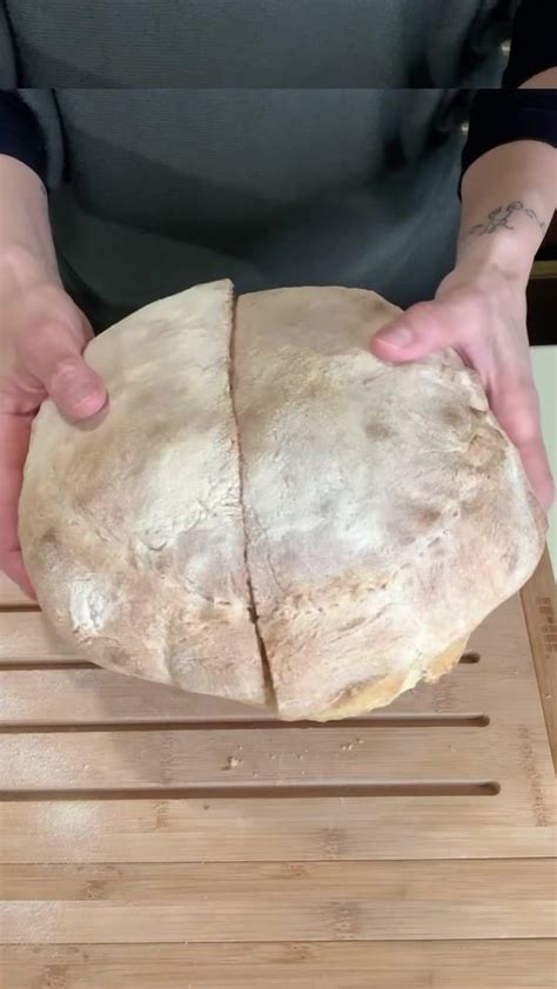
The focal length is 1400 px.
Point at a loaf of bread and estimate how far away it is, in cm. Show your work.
Position in the image: (274, 504)
Edge pixels: (24, 483), (542, 529)
Apparent size = sqrt((542 - 24)**2 + (529 - 483)**2) = 520 px
True size ~ 30.0 cm
Distance = focal length * true size / apparent size = 1400 * 30.0 / 520 = 80.8 cm
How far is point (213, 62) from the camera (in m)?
0.761
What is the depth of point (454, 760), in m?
0.955
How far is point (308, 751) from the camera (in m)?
0.959
